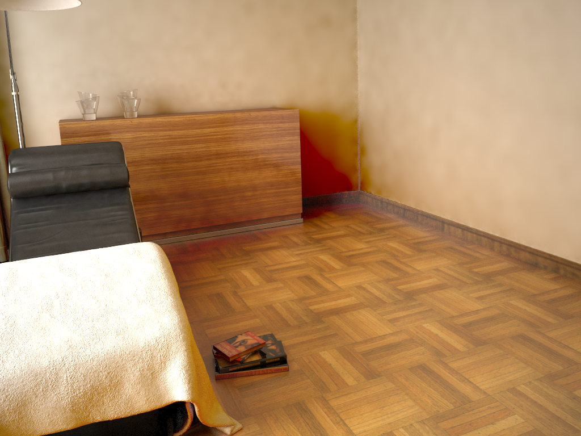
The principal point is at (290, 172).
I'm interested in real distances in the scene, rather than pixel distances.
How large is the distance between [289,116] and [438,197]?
1.25 meters

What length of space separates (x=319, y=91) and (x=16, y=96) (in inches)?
93.2

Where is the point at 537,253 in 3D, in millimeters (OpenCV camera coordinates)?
(1423, 465, 2893)

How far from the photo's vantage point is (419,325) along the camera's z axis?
2256 millimetres

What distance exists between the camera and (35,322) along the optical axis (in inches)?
57.9

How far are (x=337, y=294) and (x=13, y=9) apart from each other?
195 cm

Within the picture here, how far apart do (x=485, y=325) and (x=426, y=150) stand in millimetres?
1718

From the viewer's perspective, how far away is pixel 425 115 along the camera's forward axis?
368 cm

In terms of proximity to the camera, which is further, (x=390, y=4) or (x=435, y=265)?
(x=390, y=4)

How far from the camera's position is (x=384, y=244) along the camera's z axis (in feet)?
11.1

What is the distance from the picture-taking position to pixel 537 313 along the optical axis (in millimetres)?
2328

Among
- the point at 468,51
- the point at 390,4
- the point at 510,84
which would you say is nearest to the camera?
the point at 510,84

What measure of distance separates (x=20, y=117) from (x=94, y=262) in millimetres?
1548

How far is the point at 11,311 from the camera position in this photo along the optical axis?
1.49 m

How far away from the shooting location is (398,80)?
394cm

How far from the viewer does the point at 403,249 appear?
3268 millimetres

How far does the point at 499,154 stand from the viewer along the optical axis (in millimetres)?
3081

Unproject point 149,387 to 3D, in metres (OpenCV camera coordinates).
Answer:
(-0.40, 0.61, 1.44)

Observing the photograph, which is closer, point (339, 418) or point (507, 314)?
point (339, 418)

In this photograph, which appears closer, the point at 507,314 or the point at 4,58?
the point at 507,314

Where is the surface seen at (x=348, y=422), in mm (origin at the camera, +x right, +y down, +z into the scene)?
(189, 810, 1626)

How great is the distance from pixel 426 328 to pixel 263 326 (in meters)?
0.73

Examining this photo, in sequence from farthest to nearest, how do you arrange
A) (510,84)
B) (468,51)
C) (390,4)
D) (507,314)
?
1. (390,4)
2. (468,51)
3. (510,84)
4. (507,314)
